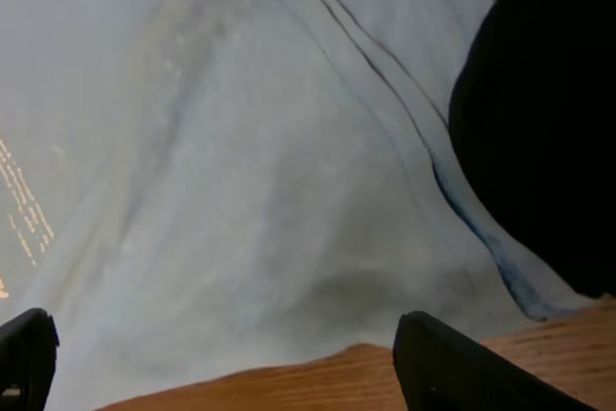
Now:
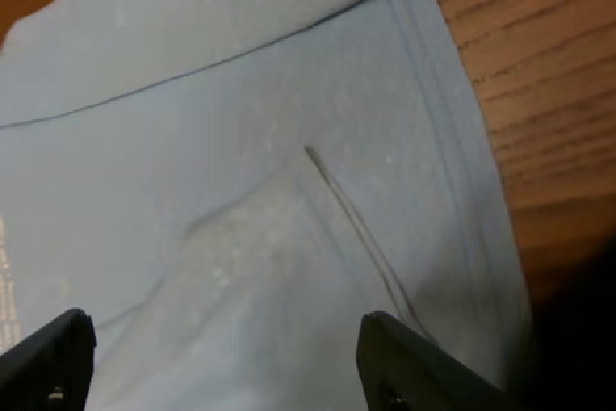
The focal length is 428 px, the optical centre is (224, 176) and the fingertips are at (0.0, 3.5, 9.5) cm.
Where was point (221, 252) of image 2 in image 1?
[167, 45]
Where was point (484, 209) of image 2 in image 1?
out of view
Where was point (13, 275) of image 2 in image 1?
[17, 161]
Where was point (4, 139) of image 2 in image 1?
out of view
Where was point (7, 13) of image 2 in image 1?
out of view
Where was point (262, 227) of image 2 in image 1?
[196, 2]
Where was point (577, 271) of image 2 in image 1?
out of view
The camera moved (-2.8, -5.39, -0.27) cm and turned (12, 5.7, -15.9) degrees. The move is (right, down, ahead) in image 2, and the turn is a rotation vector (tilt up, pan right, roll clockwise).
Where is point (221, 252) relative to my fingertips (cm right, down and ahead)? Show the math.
Match in image 1: (167, 45)
Lens distortion: small
Without the rotation = (167, 45) rotated by (-12, -5.7, 15.9) degrees = (152, 120)
Disparity in y = 120 − 252 = -132 px
Pixels from centre = 120 − 176 = -56 px
Depth = (focal length × move down − pixels from centre × move ahead) ÷ disparity = (428 × (-5.39) − (-56) × (-0.27)) ÷ (-132) = (-2306.92 − 15.12) ÷ (-132) = -2322.04 ÷ (-132) = 17.6 cm
Right of the camera = (x − centre x) × depth ÷ focal length = (221 − 224) × 17.6 ÷ 428 = -0.1 cm
Down from the camera = (y − centre y) × depth ÷ focal length = (252 − 176) × 17.6 ÷ 428 = 3.1 cm
From the fingertips = (right, down, depth) − fingertips = (-0.1, 3.1, 17.6) − (0.0, 3.5, 9.5) = (-0.1, -0.4, 8.1) cm
Between the fingers? no
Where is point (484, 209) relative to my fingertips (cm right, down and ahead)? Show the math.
Match in image 1: out of view, so can't triangulate
Depth ≈ 13.5 cm
Right of the camera = (x − centre x) × depth ÷ focal length = (484 − 224) × 13.5 ÷ 428 = 8.2 cm
Down from the camera = (y − centre y) × depth ÷ focal length = (209 − 176) × 13.5 ÷ 428 = 1.0 cm
From the fingertips = (right, down, depth) − fingertips = (8.2, 1.0, 13.5) − (0.0, 3.5, 9.5) = (8.2, -2.5, 4.0) cm
Between the fingers? no
